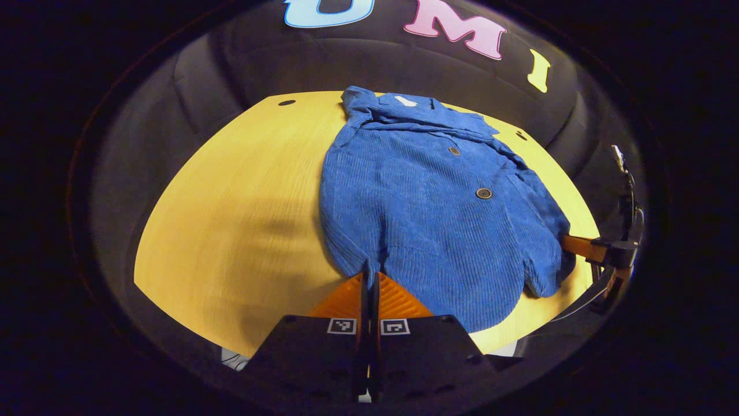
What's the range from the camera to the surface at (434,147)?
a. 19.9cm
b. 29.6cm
b
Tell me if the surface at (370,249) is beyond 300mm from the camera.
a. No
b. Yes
a
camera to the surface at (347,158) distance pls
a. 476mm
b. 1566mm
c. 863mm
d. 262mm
d
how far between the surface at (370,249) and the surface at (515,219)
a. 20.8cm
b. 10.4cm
a
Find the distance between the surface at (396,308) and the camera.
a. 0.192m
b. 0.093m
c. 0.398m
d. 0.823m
b
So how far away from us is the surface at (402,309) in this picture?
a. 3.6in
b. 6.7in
a
